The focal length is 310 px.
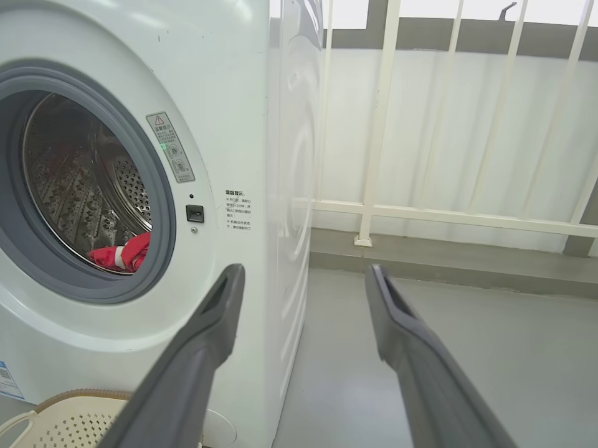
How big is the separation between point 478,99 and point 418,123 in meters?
0.201

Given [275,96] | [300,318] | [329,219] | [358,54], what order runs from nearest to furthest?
[275,96] → [300,318] → [358,54] → [329,219]

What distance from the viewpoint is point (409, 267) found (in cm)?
110.3

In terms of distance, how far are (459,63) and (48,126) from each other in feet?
3.722

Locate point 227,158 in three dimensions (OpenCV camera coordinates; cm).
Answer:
(-7.6, -6.9, 31.9)

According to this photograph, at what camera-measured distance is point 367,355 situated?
0.768 meters

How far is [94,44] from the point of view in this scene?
1.023 ft

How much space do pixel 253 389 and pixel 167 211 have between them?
278mm

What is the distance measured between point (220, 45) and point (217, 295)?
27.8 centimetres

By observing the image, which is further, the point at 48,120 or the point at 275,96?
the point at 48,120

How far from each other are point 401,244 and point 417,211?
16.8cm

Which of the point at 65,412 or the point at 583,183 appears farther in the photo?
the point at 583,183

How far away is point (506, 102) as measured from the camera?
1023mm

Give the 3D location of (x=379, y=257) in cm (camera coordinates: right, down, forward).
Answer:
(29.0, 12.2, 111.2)

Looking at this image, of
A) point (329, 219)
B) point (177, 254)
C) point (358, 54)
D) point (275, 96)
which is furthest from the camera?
point (329, 219)

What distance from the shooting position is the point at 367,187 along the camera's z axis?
108.3 centimetres

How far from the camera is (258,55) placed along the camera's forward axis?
27.9 cm

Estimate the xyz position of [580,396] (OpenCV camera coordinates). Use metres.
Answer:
(0.646, 0.395, 0.672)

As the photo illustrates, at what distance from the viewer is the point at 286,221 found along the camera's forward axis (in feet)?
1.415

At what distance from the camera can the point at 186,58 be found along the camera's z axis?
291mm

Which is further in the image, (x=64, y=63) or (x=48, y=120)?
(x=48, y=120)

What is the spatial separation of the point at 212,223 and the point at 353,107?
2.779 feet

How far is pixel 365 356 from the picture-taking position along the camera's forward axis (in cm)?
76.5
